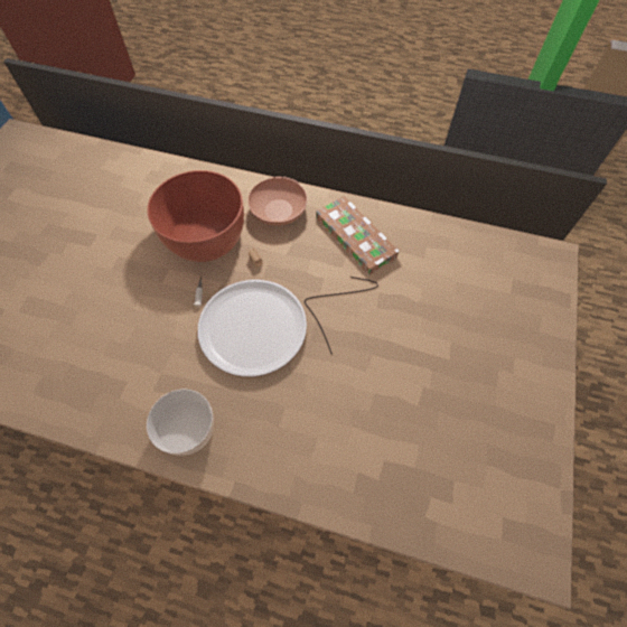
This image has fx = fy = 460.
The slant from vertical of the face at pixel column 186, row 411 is 90 deg.
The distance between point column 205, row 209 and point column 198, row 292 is 29.0 cm.
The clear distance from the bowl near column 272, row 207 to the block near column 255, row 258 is 8.2 cm.
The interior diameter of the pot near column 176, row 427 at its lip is 13.4 cm.
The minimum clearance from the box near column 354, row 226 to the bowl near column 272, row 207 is 3.0 cm.
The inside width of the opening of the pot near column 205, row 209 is 23.6 cm.
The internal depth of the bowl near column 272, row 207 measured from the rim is 4.7 cm.
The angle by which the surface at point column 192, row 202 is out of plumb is 23 deg.
